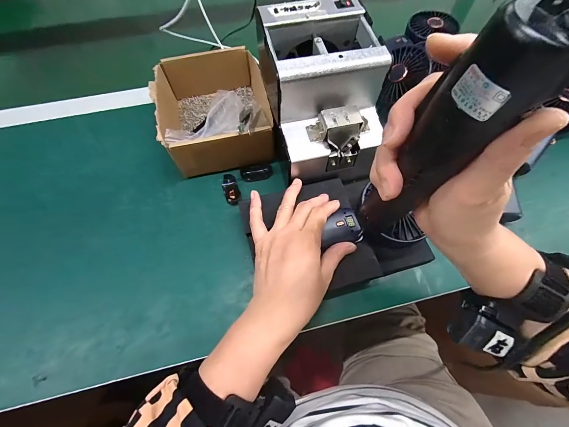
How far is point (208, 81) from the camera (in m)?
0.370
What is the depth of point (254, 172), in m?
0.397
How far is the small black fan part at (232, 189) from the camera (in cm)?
38.6
